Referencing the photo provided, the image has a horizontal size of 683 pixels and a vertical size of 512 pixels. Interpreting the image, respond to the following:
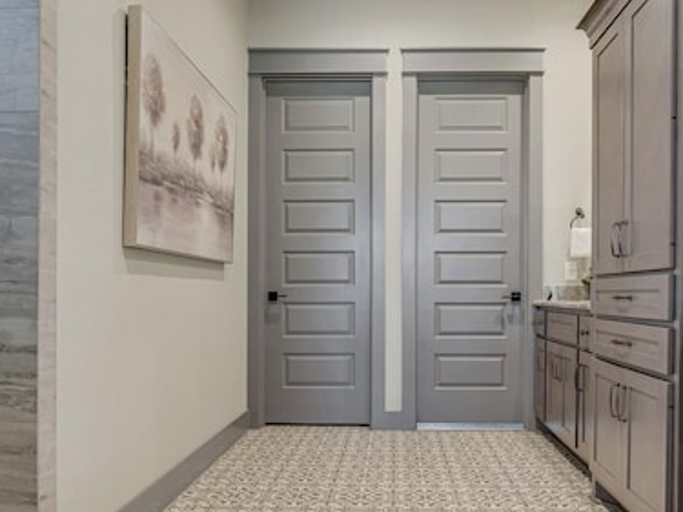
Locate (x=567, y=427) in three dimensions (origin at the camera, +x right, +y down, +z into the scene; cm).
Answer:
(129, 98, 304)

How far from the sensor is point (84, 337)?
1.91 meters

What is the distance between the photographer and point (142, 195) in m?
2.28

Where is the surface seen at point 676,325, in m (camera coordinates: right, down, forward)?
(1.12, 0.23, 1.77)

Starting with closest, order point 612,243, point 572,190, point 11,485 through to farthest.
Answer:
1. point 11,485
2. point 612,243
3. point 572,190

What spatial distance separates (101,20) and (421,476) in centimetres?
244

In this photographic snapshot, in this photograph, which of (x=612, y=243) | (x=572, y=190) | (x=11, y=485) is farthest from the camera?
(x=572, y=190)

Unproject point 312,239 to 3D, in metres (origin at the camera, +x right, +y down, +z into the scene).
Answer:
(-0.20, -0.11, 4.15)

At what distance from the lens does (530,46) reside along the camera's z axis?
157 inches

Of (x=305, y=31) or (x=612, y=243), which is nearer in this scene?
(x=612, y=243)

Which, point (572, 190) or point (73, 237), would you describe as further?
point (572, 190)

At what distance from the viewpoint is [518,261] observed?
3.98 metres

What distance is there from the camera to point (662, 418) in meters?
1.82

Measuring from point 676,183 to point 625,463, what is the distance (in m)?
1.11

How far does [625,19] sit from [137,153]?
201cm

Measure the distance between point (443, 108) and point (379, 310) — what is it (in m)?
1.54

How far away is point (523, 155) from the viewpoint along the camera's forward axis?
159 inches

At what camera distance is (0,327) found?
1673 millimetres

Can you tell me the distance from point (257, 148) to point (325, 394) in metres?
1.83

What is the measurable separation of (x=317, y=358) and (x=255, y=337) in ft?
1.54

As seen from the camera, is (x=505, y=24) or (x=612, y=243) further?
(x=505, y=24)

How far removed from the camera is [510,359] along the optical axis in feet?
12.9

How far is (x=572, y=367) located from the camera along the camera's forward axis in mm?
3019
